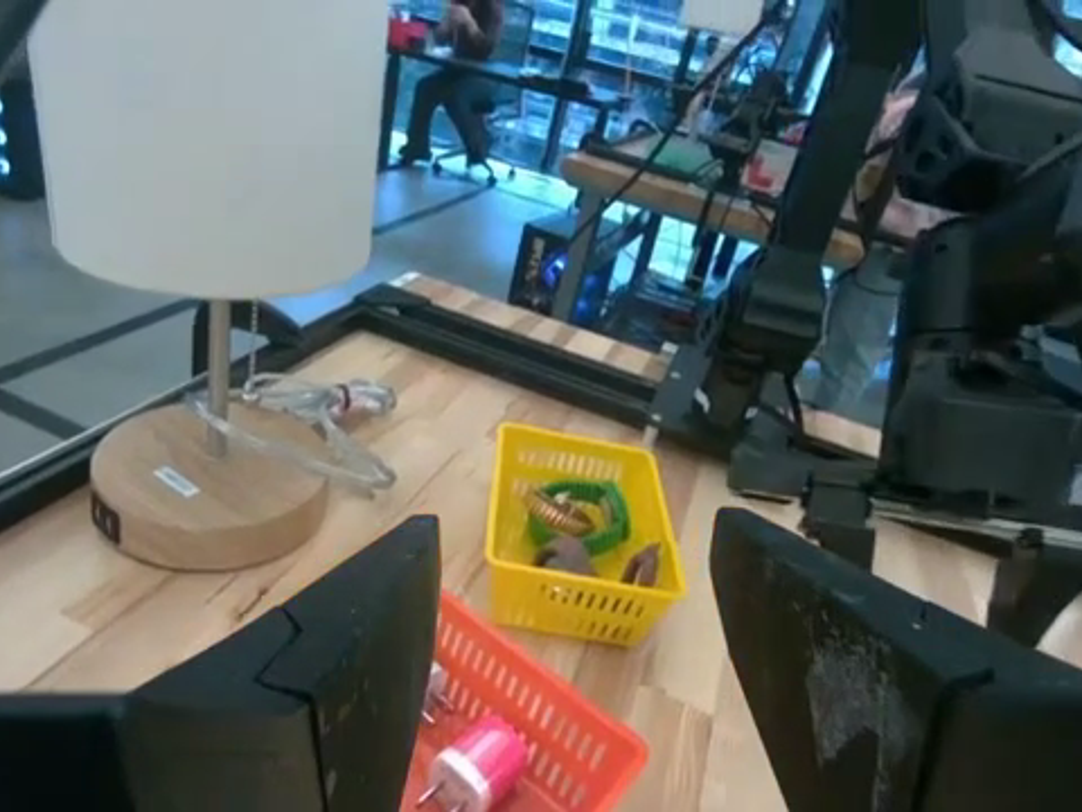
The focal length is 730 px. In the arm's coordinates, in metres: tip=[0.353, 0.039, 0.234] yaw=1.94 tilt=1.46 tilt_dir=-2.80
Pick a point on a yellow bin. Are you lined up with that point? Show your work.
Yellow bin: at (566, 605)
Going straight down, the gripper lands: below the picture
Error right in the picture ≈ 0.063 m
Error up in the picture ≈ 0.232 m
Picture right, in the arm's axes = (cos(yaw), sin(yaw)) = (cos(1.94), sin(1.94)) = (-0.361, 0.933)
Picture up, in the arm's axes = (-sin(yaw), cos(yaw)) = (-0.933, -0.361)
Move = error right × picture right + error up × picture up = 0.063 × (-0.361, 0.933) + 0.232 × (-0.933, -0.361) = (-0.239, -0.025) m
Goal = tip + move = (0.353, 0.039) + (-0.239, -0.025) = (0.114, 0.014) m
Distance to move = √((-0.239)² + (-0.025)²) = 0.240 m
Lined up (within 0.02 m)? 0.240 ≥ 0.02, so no
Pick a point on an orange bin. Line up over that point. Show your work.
Orange bin: at (587, 752)
Going straight down, the gripper lands: below the picture
Error right in the picture ≈ 0.064 m
Error up in the picture ≈ 0.131 m
Picture right, in the arm's axes = (cos(yaw), sin(yaw)) = (cos(1.94), sin(1.94)) = (-0.361, 0.933)
Picture up, in the arm's axes = (-sin(yaw), cos(yaw)) = (-0.933, -0.361)
Move = error right × picture right + error up × picture up = 0.064 × (-0.361, 0.933) + 0.131 × (-0.933, -0.361) = (-0.145, 0.012) m
Goal = tip + move = (0.353, 0.039) + (-0.145, 0.012) = (0.208, 0.051) m
Distance to move = √((-0.145)² + 0.012²) = 0.145 m
Already lined up (within 0.02 m)? 0.145 ≥ 0.02, so no
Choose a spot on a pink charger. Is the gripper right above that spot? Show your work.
Pink charger: at (476, 768)
Going straight down, the gripper lands: below the picture
Error right in the picture ≈ 0.016 m
Error up in the picture ≈ 0.120 m
Picture right, in the arm's axes = (cos(yaw), sin(yaw)) = (cos(1.94), sin(1.94)) = (-0.361, 0.933)
Picture up, in the arm's axes = (-sin(yaw), cos(yaw)) = (-0.933, -0.361)
Move = error right × picture right + error up × picture up = 0.016 × (-0.361, 0.933) + 0.120 × (-0.933, -0.361) = (-0.118, -0.028) m
Goal = tip + move = (0.353, 0.039) + (-0.118, -0.028) = (0.235, 0.011) m
Distance to move = √((-0.118)² + (-0.028)²) = 0.121 m
Lined up (within 0.02 m)? 0.121 ≥ 0.02, so no
